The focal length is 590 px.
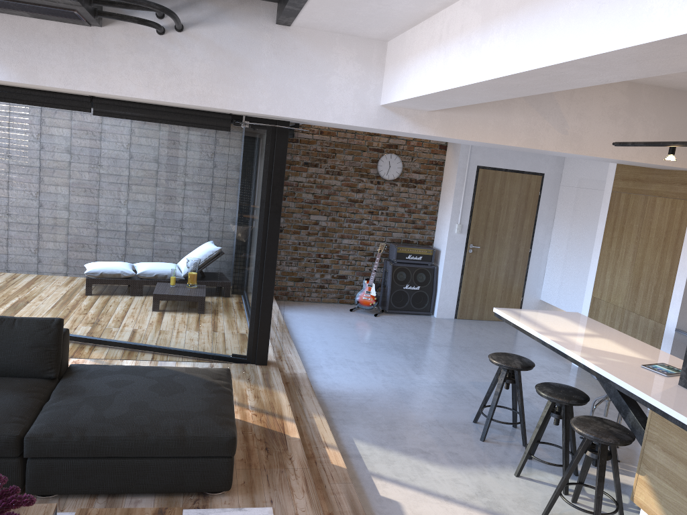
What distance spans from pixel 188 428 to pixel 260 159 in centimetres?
246

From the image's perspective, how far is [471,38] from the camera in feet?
9.46

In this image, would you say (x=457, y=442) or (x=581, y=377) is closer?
(x=457, y=442)

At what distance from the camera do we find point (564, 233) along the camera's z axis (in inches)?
318

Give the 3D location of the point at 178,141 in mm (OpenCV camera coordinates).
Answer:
(-1344, -1025, 4855)

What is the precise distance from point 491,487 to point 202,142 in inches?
133

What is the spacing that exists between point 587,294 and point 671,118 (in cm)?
233

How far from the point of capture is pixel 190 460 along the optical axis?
3.03 m

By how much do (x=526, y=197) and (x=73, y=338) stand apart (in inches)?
234

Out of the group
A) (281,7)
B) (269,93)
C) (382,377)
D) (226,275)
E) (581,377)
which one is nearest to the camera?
(281,7)

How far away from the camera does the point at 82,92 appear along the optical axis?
4120 mm

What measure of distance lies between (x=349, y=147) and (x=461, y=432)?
4.49 metres

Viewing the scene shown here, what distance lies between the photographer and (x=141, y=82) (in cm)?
399

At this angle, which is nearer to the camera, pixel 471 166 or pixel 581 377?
pixel 581 377

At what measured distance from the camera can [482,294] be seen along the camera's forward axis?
8321 millimetres

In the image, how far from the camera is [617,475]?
352cm

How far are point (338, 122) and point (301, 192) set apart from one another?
12.1ft

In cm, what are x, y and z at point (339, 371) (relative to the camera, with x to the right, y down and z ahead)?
(-4, 101, 574)

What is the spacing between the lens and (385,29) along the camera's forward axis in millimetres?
3895

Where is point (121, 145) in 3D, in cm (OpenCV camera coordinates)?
(-183, -99, 490)

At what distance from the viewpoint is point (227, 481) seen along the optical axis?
3.09m

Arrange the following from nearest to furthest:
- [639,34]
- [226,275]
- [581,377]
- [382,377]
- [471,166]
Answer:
[639,34], [226,275], [382,377], [581,377], [471,166]

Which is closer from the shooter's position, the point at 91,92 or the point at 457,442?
the point at 91,92
